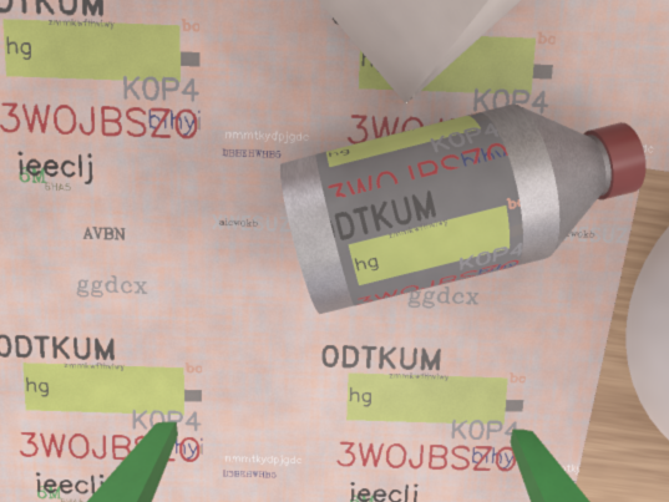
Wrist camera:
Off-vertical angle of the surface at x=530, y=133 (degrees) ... 53 degrees
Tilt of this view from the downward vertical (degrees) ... 7 degrees
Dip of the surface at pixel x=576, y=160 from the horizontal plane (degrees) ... 38 degrees
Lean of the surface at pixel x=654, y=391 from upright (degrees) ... 3 degrees
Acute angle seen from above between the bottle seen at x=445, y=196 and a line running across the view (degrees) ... 14 degrees
